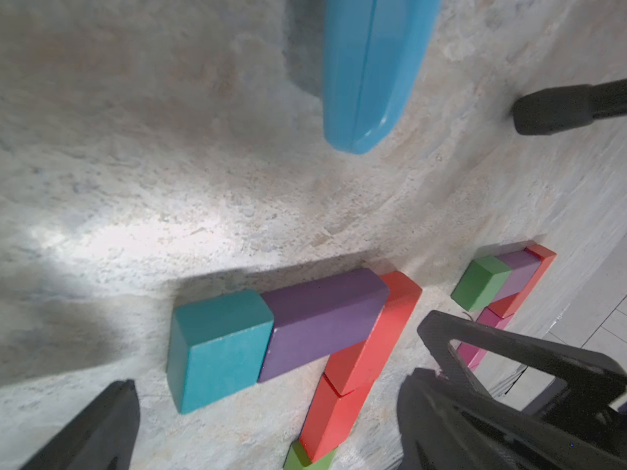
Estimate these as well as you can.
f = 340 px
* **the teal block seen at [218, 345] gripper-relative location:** left 1.5 centimetres, then up 1.0 centimetres, then forward 0.6 centimetres
